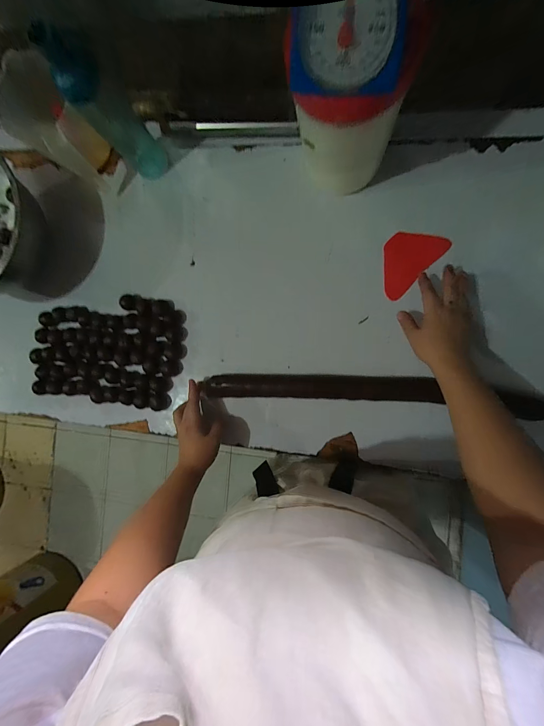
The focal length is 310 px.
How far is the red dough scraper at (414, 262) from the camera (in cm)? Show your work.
Edges: (387, 298), (447, 238)
True size ≈ 15.7 cm
Size in the image = √((447 - 387)² + (298 - 238)²) = 85 px
Depth = focal length · true size / size in the image = 310 · 15.7 / 85 = 57.3 cm
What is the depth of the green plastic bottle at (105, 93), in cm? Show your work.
Edges: (35, 21), (159, 178)
True size ≈ 35.3 cm
Size in the image = √((159 - 35)² + (178 - 21)²) = 200 px
Depth = focal length · true size / size in the image = 310 · 35.3 / 200 = 54.7 cm
